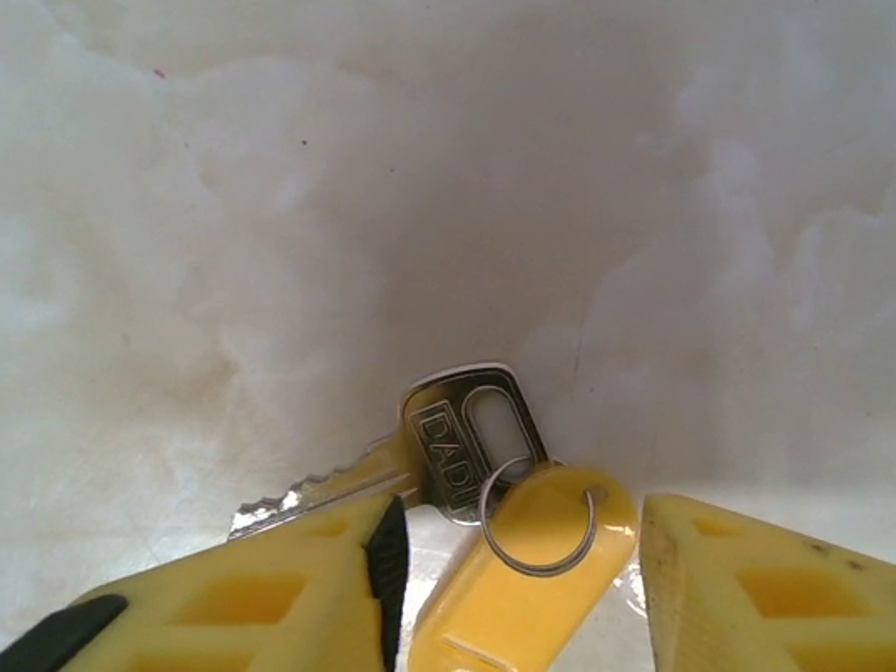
**Question:** The gripper tips — how far from the keys at pixel x=465, y=430, in cm? Use a full sentence.
**Answer:** The distance from the fingertips to the keys at pixel x=465, y=430 is 1.7 cm.

**Question:** The yellow tag at pixel x=519, y=580 is the target. How far do I shift sideways and vertically to align, in cm? Use a full sentence.
**Answer:** To point right at the yellow tag at pixel x=519, y=580, I need to shift 0.1 cm left and 1.6 cm down.

**Question:** Looking at this photo, what's the depth of the yellow tag at pixel x=519, y=580, in cm? Use a full sentence.
**Answer:** The camera is separated from the yellow tag at pixel x=519, y=580 by 10.4 cm.

